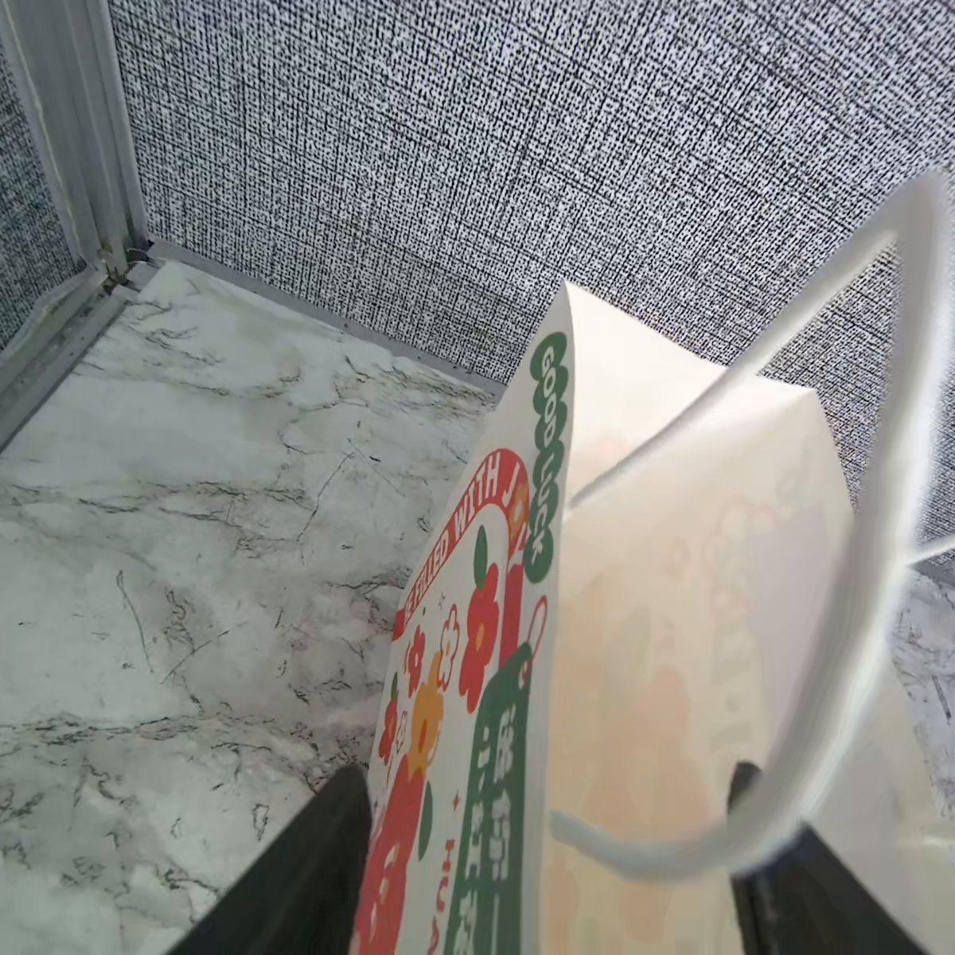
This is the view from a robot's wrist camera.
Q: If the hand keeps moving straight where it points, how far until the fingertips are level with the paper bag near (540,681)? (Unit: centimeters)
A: 1.7
